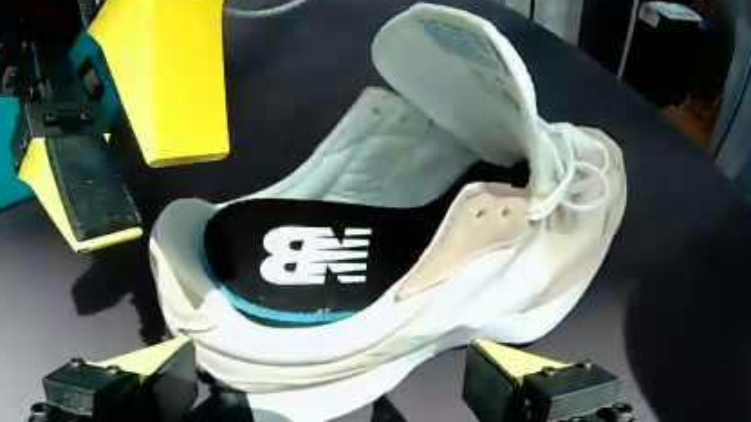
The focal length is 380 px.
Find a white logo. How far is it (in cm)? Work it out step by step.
Pixel: (304, 253)
Edges: (271, 255), (367, 255)
Span in pixels = 367 − 271 = 96 px
Actual span ≈ 3.7 cm
Distance from the camera = focal length × actual span ÷ span in pixels = 380 × 3.7 ÷ 96 = 14.6 cm
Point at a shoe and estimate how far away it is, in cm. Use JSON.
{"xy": [452, 219], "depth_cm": 12.3}
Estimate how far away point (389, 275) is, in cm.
14.4
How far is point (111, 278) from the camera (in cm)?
26.1
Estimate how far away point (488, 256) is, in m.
0.134
